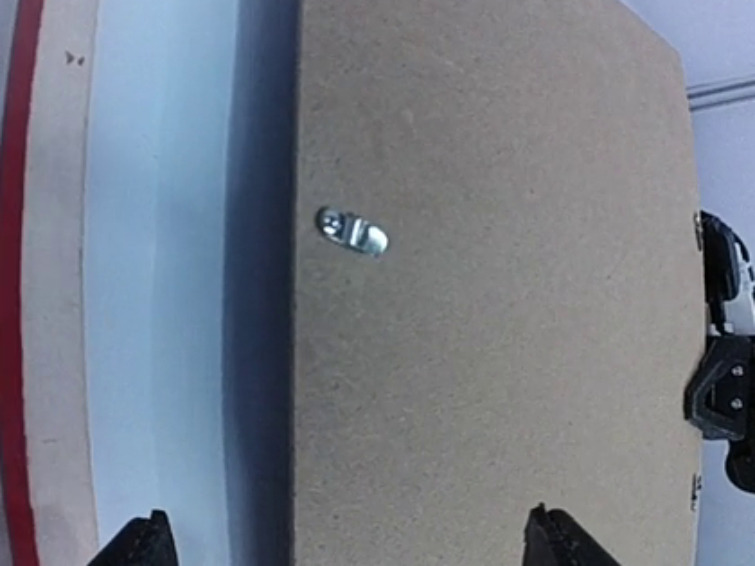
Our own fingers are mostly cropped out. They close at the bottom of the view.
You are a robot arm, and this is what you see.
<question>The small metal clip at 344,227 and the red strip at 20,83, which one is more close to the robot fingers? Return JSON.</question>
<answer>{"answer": "small metal clip"}</answer>
